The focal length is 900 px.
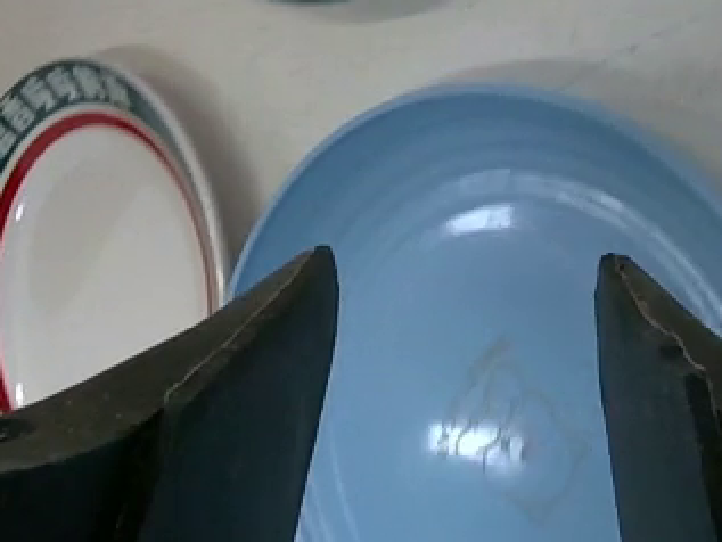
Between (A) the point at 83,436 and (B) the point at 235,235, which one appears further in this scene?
(B) the point at 235,235

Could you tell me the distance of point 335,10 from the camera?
29.7 centimetres

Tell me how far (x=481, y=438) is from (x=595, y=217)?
0.243 feet

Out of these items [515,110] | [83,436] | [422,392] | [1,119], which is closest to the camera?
[83,436]

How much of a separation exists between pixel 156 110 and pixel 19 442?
263mm

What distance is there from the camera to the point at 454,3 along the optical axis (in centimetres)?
26.3

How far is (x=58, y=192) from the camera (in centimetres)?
41.7

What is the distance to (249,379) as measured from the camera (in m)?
0.105

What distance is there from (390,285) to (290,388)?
0.158 metres

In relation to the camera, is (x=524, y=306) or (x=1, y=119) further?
(x=1, y=119)

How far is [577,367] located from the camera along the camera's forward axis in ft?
0.778

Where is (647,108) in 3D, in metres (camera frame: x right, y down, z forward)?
(0.075, -0.042, 0.222)

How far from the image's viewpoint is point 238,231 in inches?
13.19

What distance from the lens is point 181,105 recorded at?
0.357 metres

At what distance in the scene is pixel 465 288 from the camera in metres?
0.262

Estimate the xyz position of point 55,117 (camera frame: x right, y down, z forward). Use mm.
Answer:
(-126, -65, 390)

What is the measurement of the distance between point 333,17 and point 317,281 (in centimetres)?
18.1

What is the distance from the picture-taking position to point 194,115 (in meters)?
0.350

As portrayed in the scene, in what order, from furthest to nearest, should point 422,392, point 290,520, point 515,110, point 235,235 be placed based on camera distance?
1. point 235,235
2. point 422,392
3. point 515,110
4. point 290,520

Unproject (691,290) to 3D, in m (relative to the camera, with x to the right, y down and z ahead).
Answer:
(0.080, 0.005, 0.210)

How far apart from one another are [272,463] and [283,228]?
173 millimetres

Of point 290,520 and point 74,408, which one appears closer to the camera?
point 74,408

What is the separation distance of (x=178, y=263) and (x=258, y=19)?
0.099 meters
